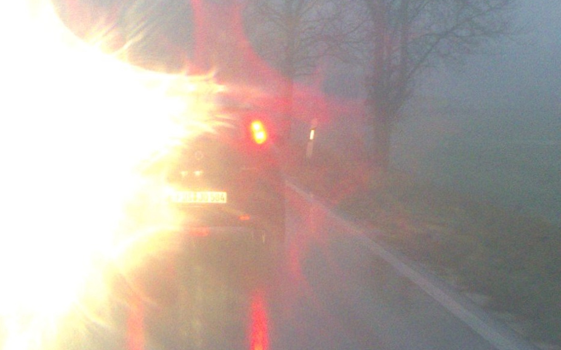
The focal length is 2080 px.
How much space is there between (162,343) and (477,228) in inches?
178

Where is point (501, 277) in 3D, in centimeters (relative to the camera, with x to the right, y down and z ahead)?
(179, 83, 1695)

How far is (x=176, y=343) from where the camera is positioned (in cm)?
1869

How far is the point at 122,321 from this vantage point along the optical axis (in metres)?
18.8

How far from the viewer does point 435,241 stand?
2096cm

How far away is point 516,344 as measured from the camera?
42.2 ft

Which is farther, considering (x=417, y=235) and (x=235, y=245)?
(x=417, y=235)

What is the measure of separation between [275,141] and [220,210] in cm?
83

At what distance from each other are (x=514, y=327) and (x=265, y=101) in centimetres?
631

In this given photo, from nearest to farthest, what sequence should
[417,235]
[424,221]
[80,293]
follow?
[80,293] → [417,235] → [424,221]

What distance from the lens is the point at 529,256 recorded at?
1815 centimetres

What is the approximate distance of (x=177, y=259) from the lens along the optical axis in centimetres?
1872

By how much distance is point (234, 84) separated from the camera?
61.6 feet

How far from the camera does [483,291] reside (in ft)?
52.2

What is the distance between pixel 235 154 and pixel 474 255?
245cm

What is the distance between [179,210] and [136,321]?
1086 mm

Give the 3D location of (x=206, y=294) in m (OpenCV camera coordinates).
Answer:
(-0.67, 1.07, 18.73)

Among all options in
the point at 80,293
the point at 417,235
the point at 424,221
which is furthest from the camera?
the point at 424,221

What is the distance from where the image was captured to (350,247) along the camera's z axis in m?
18.7

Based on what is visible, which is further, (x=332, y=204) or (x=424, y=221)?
(x=424, y=221)

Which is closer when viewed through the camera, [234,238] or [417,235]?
[234,238]

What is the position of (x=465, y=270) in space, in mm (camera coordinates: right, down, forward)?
(1576, 810, 17814)

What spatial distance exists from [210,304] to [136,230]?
0.95 metres
